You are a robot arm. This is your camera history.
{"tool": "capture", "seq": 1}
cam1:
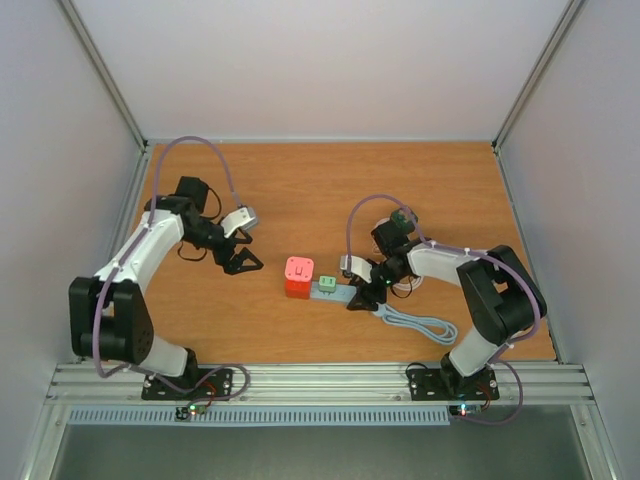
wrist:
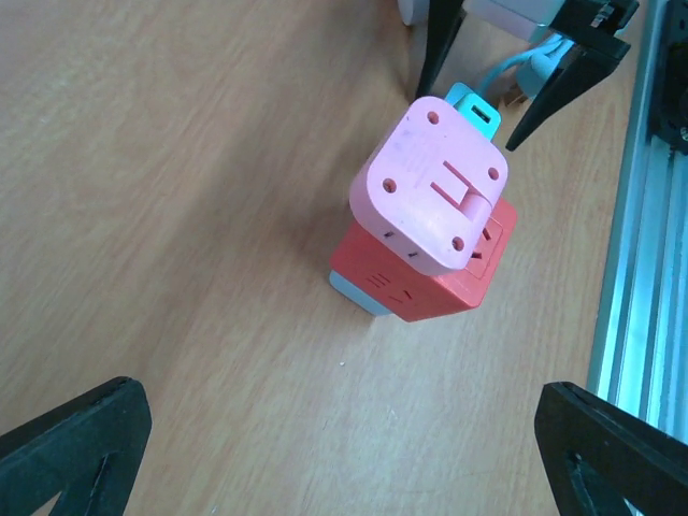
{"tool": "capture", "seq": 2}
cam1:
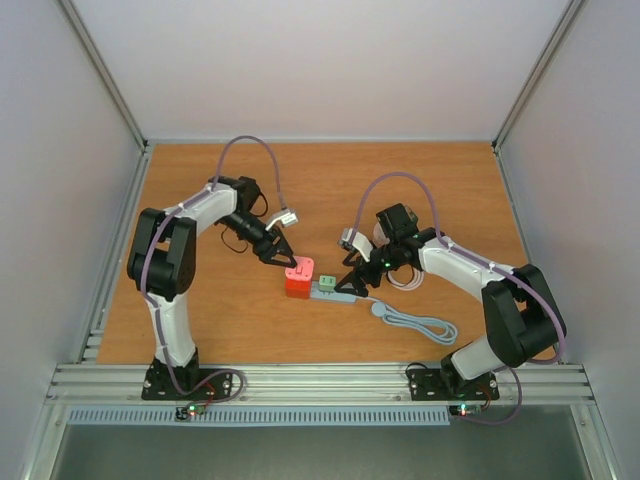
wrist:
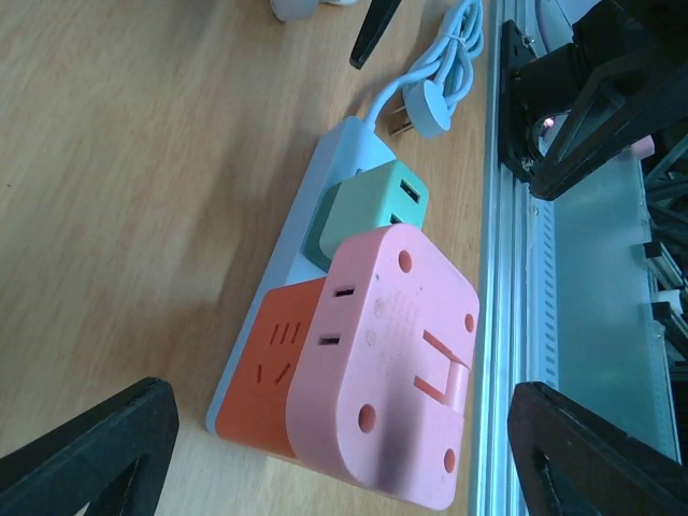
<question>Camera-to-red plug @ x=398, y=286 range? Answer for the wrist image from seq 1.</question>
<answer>The camera is 8 inches from the red plug @ x=398, y=286.</answer>
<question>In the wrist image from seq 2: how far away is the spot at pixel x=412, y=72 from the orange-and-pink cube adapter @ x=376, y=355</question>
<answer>That's roughly 10 inches.</answer>
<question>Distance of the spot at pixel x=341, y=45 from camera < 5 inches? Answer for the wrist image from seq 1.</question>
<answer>No</answer>
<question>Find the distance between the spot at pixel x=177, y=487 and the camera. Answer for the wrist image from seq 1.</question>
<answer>Approximately 8 inches.</answer>
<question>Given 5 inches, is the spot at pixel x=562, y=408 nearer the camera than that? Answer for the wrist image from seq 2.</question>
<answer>Yes</answer>
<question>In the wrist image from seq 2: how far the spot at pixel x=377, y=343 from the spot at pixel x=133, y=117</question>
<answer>Around 6 inches.</answer>
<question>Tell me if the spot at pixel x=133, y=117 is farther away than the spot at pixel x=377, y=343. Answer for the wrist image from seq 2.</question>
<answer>Yes</answer>
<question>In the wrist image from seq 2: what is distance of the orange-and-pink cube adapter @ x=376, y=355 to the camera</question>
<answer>It's about 4 inches away.</answer>
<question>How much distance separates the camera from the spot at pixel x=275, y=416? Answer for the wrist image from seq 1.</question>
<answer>Close to 9 inches.</answer>
